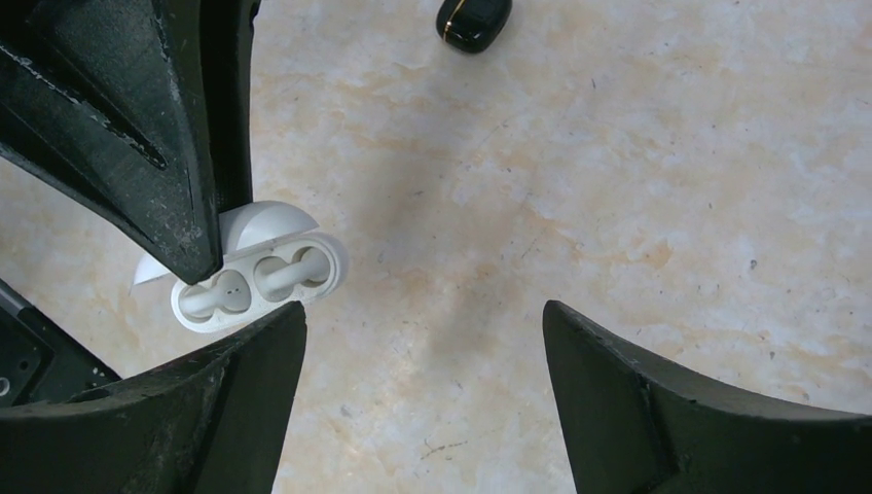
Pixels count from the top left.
Input: How far across, left or right, is the black pod from the jaws? (in cm)
Output: Right: 3cm.
